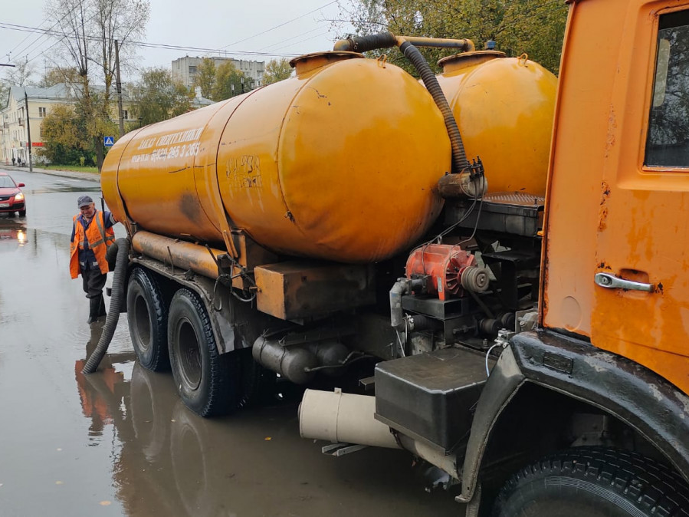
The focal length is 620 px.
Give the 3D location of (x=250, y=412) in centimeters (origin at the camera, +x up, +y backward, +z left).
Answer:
(-122, -494, 75)

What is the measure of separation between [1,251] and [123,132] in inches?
980

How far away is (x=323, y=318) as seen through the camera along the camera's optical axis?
4.04 m

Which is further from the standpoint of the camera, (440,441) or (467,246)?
(467,246)

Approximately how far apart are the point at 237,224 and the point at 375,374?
5.50 ft

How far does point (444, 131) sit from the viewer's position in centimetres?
342

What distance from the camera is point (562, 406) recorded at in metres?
2.40

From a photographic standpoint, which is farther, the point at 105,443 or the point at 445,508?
the point at 105,443

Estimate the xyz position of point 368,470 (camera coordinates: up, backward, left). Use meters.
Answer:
(-1.35, -3.99, -0.15)

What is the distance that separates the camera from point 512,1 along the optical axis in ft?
38.7

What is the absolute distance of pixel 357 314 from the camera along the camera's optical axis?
4.03m

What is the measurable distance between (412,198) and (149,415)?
9.95ft

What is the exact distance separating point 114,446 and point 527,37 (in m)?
10.1

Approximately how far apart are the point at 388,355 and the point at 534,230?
124 cm

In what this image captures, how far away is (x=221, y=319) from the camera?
14.2 ft

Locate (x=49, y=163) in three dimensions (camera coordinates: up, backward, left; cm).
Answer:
(1013, -6416, 3128)

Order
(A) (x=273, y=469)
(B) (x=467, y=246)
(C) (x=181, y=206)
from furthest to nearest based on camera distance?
(C) (x=181, y=206)
(A) (x=273, y=469)
(B) (x=467, y=246)

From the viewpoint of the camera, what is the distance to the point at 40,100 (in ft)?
246

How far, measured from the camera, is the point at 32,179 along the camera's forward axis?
138 feet

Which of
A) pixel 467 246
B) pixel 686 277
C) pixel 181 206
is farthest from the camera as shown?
pixel 181 206

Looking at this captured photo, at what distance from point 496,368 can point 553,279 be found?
14.9 inches

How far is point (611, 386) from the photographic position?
74.7 inches

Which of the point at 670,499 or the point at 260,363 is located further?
the point at 260,363
